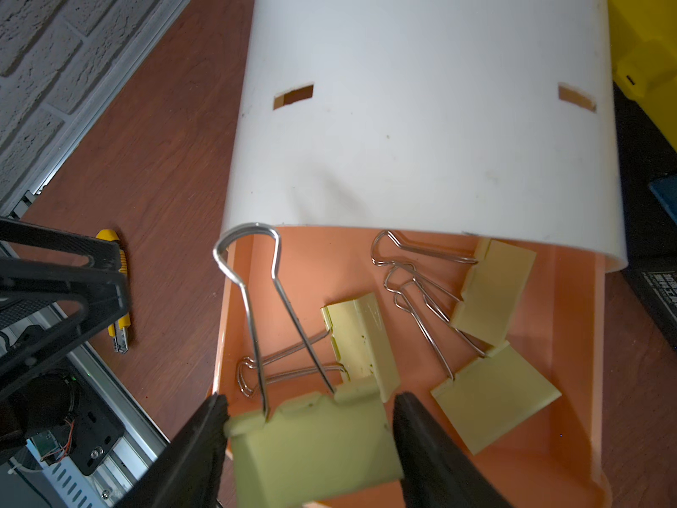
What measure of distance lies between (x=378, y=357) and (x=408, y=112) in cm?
11.3

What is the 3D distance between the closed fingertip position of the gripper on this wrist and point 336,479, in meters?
0.021

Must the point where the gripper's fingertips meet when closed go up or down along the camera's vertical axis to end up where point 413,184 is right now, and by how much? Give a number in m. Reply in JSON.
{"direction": "up", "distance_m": 0.074}

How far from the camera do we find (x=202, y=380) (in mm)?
352

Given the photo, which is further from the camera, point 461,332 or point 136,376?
point 136,376

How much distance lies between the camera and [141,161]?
0.377 meters

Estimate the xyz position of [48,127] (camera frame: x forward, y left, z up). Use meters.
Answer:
(0.405, 0.459, 0.187)

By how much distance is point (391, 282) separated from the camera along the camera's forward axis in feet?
0.581

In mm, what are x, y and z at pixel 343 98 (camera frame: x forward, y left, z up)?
(115, -2, 58)

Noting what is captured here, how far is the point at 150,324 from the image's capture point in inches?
14.11

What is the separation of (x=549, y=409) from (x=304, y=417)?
0.154 m

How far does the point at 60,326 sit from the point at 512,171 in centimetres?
17.0

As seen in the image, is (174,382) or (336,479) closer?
(336,479)

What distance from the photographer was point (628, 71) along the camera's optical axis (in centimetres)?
22.0

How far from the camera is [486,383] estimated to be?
16.1 cm

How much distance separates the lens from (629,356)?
34.3 centimetres

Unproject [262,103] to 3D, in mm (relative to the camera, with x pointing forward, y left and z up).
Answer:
(126, 35, 64)

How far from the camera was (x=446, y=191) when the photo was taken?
4.28 inches

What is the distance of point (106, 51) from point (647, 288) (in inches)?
29.65

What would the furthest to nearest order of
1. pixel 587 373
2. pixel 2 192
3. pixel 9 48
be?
pixel 2 192
pixel 9 48
pixel 587 373

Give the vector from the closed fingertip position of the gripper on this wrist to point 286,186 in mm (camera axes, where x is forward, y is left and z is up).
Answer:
(15, 13, 74)

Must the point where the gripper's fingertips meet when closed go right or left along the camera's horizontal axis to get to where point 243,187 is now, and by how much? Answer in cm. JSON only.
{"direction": "left", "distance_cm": 3.3}

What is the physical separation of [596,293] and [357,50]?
5.89 inches

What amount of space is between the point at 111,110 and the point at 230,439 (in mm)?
497

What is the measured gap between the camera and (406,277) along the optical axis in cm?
17.7

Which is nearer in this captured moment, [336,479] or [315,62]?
[336,479]

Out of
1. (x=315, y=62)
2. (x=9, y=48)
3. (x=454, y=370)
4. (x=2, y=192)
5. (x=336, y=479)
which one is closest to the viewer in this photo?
(x=336, y=479)
